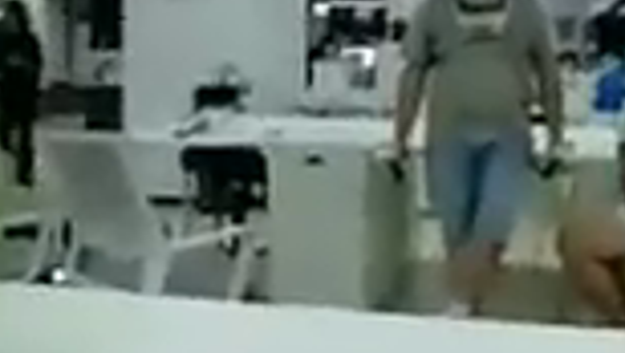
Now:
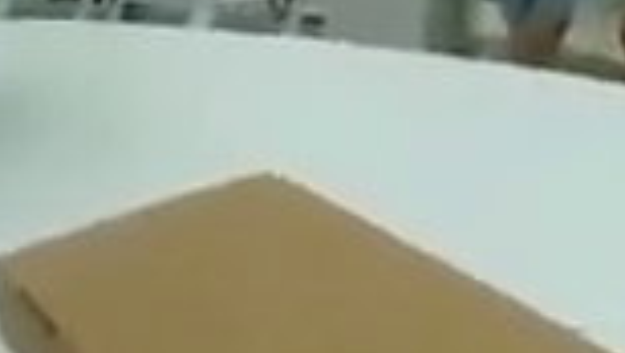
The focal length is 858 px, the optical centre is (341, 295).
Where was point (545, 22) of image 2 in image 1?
[483, 246]
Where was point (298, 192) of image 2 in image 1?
out of view
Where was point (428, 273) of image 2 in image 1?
out of view
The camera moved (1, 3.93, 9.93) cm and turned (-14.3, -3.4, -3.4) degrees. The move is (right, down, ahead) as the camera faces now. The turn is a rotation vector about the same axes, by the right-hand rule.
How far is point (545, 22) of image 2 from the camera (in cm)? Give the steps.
In image 1: (483, 246)
Lens distortion: too large to triangulate
Depth ≈ 272.4 cm
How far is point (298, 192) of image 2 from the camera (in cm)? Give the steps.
In image 1: out of view, so can't triangulate
Depth ≈ 41.7 cm
